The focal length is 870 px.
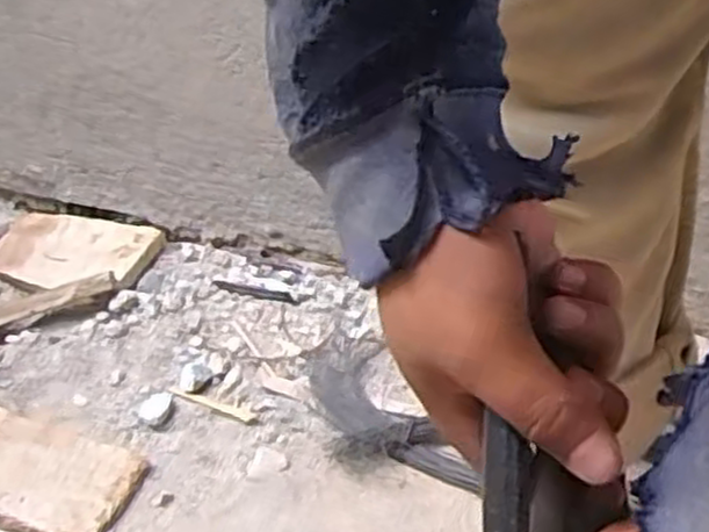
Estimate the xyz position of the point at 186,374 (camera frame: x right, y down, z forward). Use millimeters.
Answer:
(-149, 97, 801)

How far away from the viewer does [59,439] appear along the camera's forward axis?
0.739m

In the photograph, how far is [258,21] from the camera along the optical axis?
771 mm

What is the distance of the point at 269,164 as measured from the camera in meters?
0.862

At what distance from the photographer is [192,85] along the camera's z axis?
0.846 meters

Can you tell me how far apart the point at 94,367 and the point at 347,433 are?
0.260 meters

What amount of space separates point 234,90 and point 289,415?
1.001ft

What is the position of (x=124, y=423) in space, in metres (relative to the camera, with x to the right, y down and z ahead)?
(-0.195, 0.134, 0.767)

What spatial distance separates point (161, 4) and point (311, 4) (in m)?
0.587

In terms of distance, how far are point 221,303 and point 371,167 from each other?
0.638 metres

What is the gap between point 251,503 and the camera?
0.696m

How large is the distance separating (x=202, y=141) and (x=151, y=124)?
56 millimetres

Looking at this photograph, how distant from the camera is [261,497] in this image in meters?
0.700

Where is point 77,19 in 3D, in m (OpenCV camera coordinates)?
(-0.267, -0.240, 0.851)

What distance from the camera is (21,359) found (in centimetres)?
84.8

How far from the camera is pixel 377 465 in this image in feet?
2.350

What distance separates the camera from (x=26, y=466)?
0.716m

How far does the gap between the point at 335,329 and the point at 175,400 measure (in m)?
0.163
